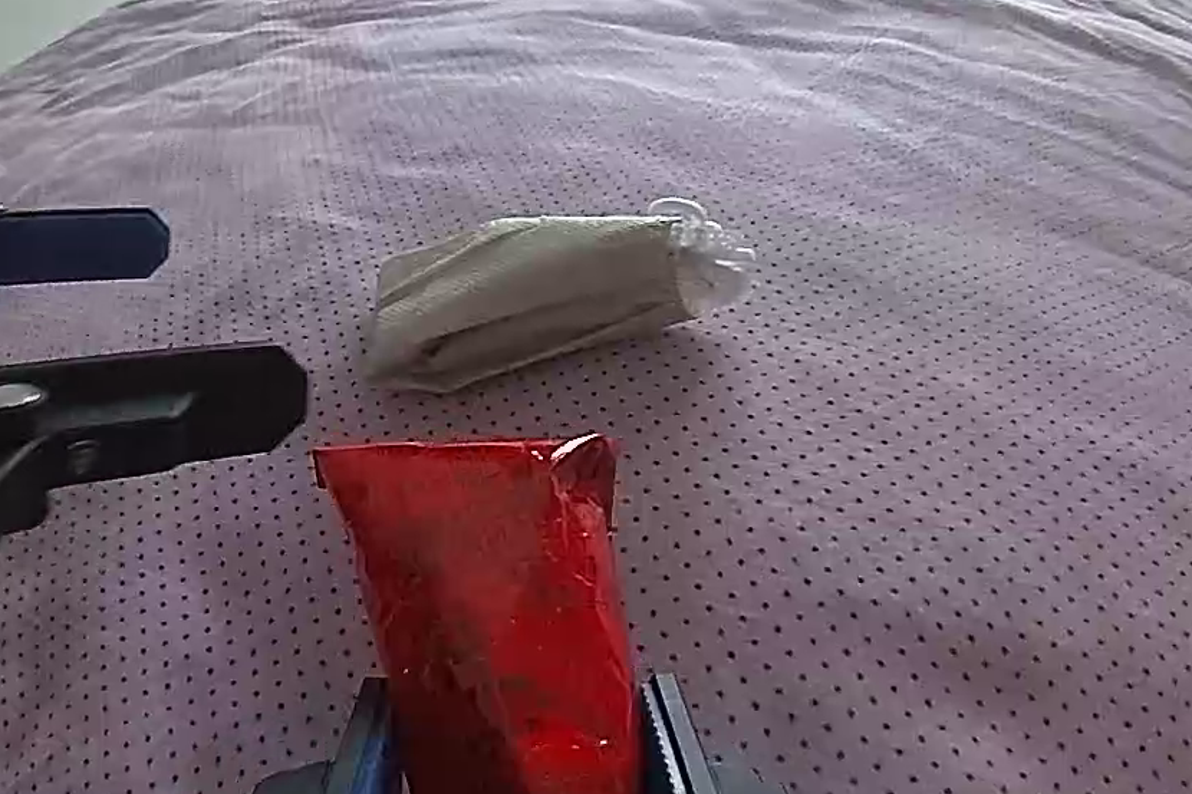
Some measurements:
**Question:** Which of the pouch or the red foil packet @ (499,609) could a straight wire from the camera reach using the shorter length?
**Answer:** The red foil packet.

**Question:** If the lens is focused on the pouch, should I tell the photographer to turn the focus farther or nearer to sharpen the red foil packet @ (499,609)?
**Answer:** Nearer.

